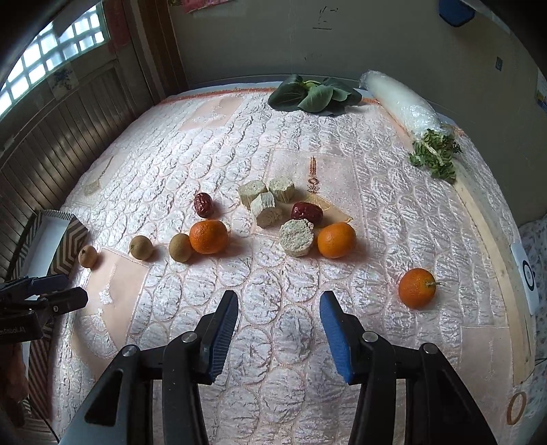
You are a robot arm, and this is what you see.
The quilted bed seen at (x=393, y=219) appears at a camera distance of 0.183 metres.
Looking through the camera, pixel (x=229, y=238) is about 0.187 metres away.
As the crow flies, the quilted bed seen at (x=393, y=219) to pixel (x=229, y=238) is 0.159 metres.
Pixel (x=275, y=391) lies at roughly 0.120 metres from the camera.
